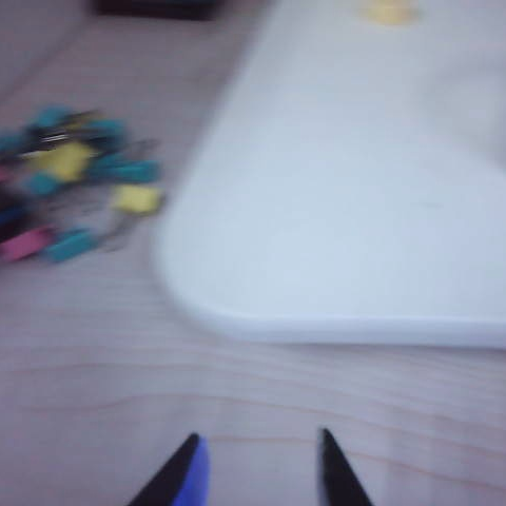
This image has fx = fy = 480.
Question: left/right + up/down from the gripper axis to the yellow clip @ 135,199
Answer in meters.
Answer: Left 0.101 m, then down 0.036 m

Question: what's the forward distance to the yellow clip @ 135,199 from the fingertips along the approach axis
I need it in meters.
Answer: Approximately 0.212 m

